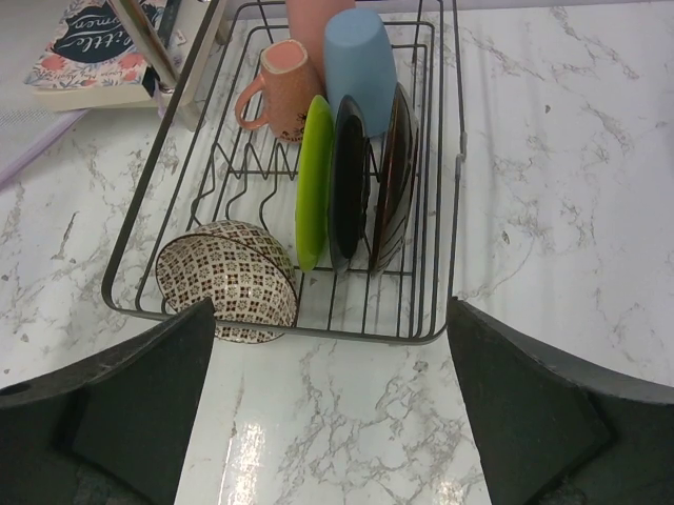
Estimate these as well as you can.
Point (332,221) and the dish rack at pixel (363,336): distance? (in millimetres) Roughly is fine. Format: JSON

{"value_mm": 120}

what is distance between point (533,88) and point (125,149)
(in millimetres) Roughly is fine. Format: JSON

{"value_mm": 498}

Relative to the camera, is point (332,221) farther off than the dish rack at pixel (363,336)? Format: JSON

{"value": false}

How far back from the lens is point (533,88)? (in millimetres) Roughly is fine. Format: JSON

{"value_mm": 473}

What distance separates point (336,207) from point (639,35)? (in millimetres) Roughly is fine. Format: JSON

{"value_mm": 474}

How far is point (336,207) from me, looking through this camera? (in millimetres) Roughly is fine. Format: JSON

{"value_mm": 286}

